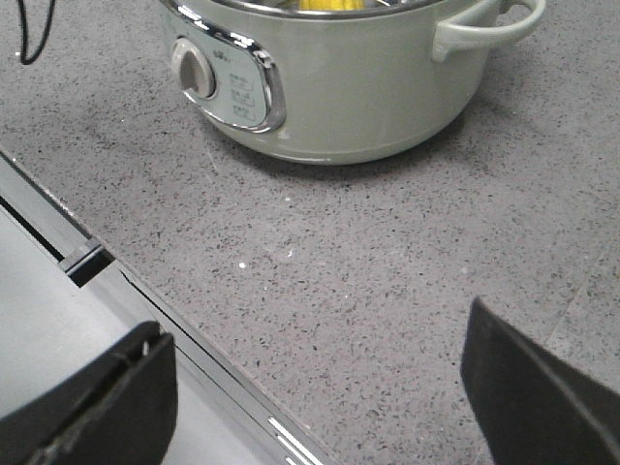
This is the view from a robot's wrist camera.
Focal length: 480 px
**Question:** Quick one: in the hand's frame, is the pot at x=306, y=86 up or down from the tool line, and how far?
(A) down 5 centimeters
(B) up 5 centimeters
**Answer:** B

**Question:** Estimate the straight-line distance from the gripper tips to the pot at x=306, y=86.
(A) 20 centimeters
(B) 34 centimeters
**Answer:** A

